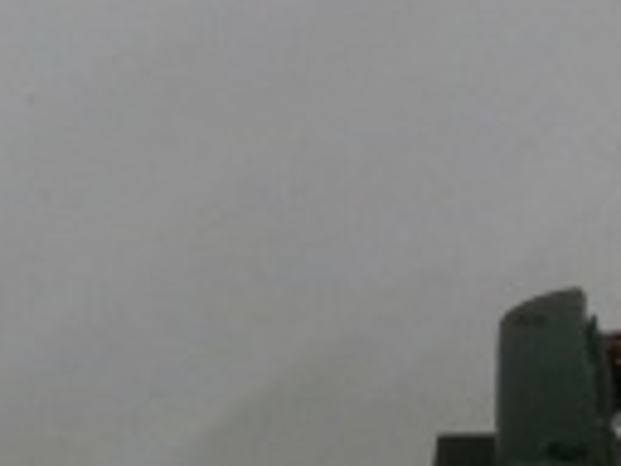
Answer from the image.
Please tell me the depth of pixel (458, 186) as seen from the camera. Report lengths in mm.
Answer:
156 millimeters.
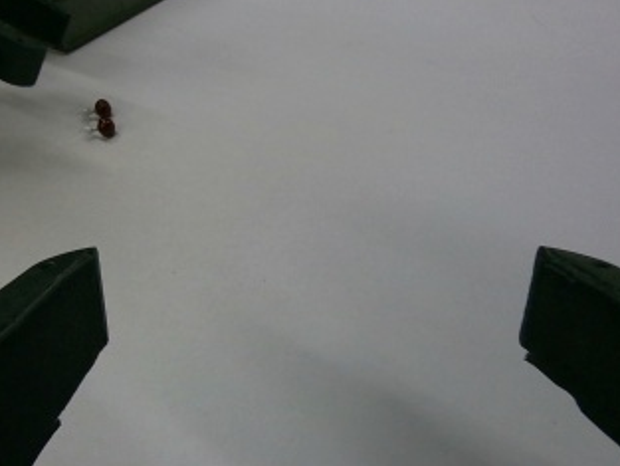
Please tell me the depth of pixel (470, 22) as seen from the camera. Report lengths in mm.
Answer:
302 millimeters.
